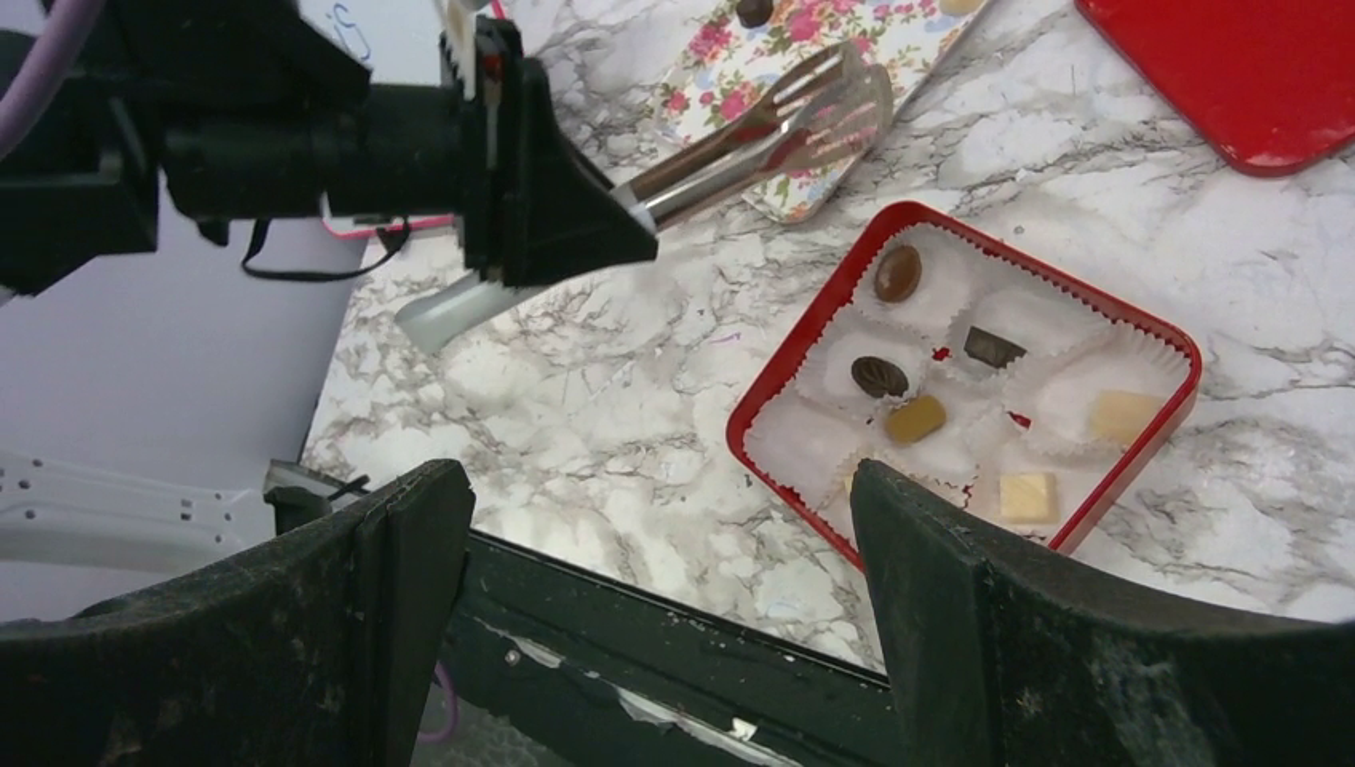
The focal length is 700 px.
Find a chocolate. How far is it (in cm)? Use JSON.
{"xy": [900, 264], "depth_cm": 42.9}
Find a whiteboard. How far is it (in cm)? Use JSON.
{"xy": [387, 31], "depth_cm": 59.9}
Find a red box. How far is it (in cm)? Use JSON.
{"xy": [905, 214], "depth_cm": 41.3}
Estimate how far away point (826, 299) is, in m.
0.421
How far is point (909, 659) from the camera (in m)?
0.110
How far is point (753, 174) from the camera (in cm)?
37.2
